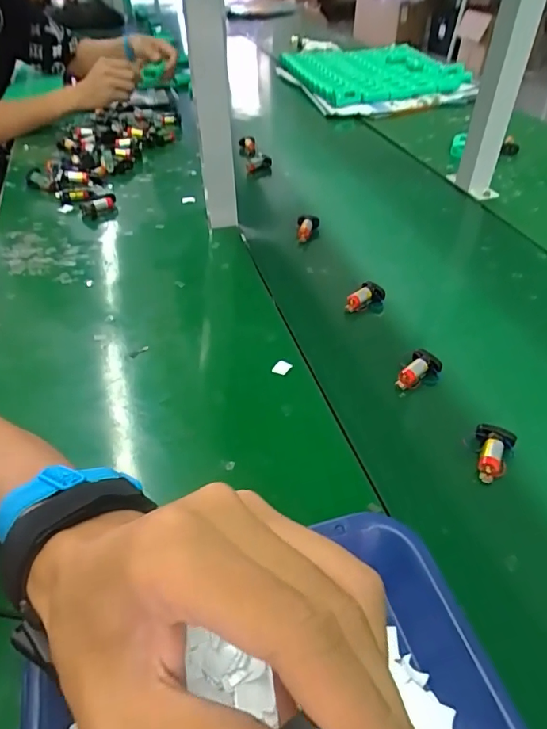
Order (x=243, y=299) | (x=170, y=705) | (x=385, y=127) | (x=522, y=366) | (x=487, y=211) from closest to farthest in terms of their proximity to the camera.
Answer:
(x=170, y=705) < (x=522, y=366) < (x=243, y=299) < (x=487, y=211) < (x=385, y=127)

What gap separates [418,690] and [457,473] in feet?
0.89

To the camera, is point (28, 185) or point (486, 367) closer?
point (486, 367)

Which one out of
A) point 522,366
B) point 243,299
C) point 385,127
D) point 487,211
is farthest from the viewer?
point 385,127

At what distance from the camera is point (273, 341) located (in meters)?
0.54

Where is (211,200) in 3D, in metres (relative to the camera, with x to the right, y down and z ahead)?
(-0.098, -0.258, 0.753)

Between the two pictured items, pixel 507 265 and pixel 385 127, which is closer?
pixel 507 265

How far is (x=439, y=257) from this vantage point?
0.66m

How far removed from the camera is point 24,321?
544 millimetres

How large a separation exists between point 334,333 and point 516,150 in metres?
0.62

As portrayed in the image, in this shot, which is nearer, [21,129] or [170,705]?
[170,705]

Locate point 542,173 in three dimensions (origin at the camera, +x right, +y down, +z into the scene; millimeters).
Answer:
(473, -336, 844)

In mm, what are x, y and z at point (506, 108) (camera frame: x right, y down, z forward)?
(349, -384, 720)

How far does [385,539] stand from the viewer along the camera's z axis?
334 millimetres

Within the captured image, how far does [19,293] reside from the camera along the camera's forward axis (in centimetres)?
58.0

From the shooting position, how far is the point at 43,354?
1.640 ft

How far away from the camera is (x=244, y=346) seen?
1.761 feet

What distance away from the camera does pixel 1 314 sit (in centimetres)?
54.7

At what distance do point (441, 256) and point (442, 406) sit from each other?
247 millimetres

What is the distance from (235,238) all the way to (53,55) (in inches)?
37.54

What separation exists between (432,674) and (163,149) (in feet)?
3.15

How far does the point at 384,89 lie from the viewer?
119.7cm

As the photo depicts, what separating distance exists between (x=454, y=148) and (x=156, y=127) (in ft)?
1.97
